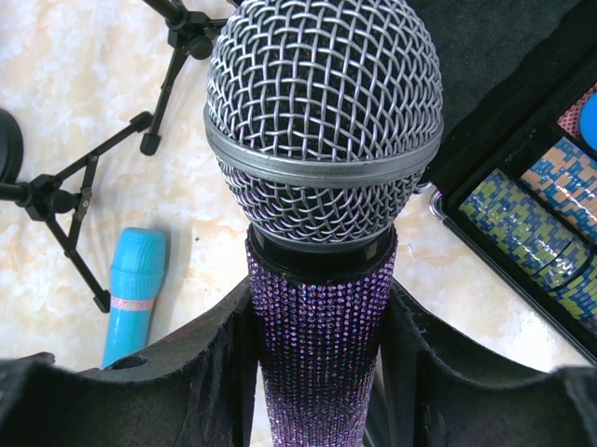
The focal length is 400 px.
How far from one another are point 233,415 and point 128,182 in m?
0.376

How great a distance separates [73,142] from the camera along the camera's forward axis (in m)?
0.453

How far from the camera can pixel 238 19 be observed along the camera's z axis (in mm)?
71

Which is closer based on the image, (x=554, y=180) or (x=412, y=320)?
(x=412, y=320)

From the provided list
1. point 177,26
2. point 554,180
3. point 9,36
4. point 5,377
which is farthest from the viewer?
point 9,36

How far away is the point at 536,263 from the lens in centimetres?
24.7

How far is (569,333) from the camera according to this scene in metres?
0.244

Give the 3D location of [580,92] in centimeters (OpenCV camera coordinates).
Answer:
(19.3, -9.0, 25.8)

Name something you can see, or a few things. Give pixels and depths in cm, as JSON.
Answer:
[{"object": "glittery purple microphone", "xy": [322, 140], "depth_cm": 6.8}]

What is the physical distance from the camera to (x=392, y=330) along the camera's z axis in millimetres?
107

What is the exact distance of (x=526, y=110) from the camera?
0.848 ft

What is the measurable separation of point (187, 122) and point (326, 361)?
13.53 inches

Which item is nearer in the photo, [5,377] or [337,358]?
[5,377]

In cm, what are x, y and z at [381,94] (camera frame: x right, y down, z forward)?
(1.4, -2.2, 6.7)

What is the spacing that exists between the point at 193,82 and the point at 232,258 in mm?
177

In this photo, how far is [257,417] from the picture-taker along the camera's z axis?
35.7 cm

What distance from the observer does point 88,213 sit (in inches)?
17.29

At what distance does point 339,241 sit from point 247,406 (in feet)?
0.182
